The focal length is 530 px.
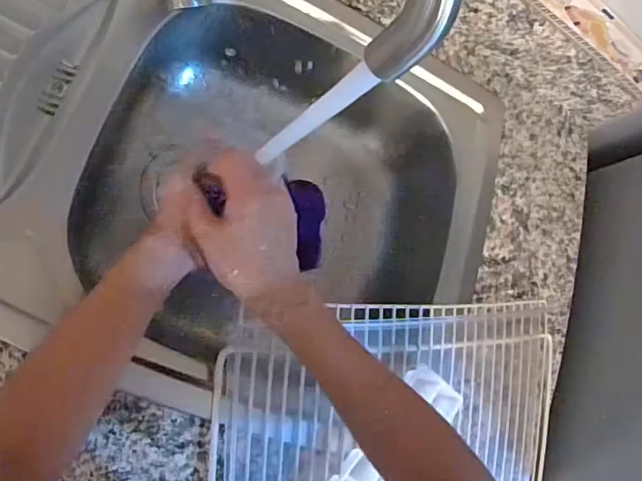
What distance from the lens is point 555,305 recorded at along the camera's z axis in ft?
2.06

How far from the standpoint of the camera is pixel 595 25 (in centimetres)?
52.5

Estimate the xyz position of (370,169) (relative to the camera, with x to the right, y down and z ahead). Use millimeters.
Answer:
(60, -85, 634)

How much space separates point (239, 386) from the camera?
43.1 cm

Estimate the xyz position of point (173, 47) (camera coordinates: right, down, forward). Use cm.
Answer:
(-14.1, -18.2, 46.7)

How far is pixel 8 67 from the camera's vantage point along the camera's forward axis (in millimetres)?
392

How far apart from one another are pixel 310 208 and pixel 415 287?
170 millimetres

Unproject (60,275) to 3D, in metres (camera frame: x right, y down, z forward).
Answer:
(-0.205, 0.035, 0.387)

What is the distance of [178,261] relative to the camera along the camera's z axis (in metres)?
0.41

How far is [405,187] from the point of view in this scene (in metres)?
0.62

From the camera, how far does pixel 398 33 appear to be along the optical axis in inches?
8.79

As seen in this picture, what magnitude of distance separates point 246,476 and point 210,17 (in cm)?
43.2

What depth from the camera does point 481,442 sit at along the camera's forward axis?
0.54 meters

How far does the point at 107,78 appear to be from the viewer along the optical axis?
42.7cm
